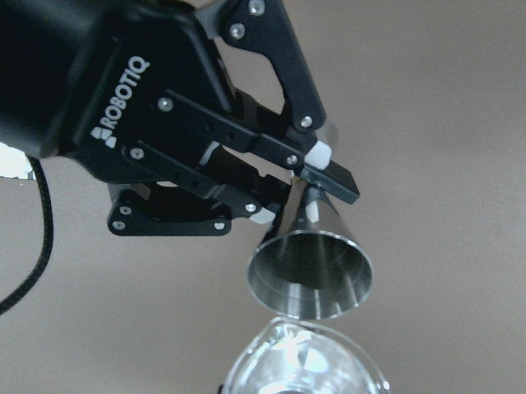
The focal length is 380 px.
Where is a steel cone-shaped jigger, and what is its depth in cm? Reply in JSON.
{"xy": [309, 268], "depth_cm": 16.8}
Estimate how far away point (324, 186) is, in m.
0.179
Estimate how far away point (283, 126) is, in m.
0.166
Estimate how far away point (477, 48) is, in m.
0.319
